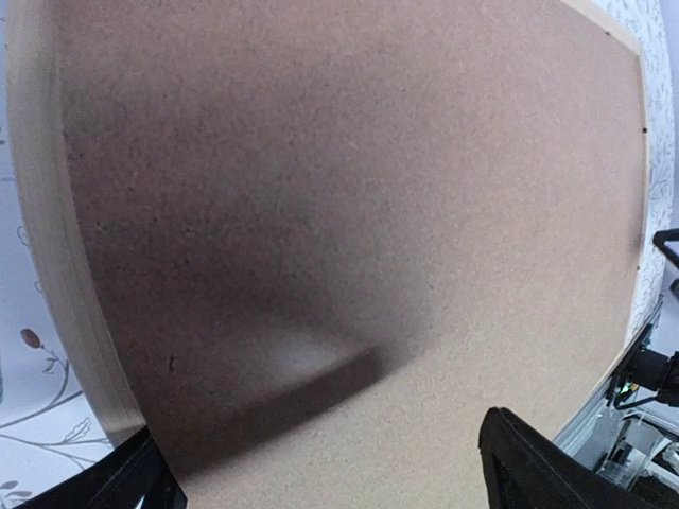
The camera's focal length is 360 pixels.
offset fingertips→the brown backing board located at (x=316, y=186), gripper frame, all three axes
[1] left: 7 mm / up: 55 mm / forward: 55 mm
[2] left: 7 mm / down: 55 mm / forward: 55 mm
Answer:
[1] left: 7 mm / up: 55 mm / forward: 55 mm
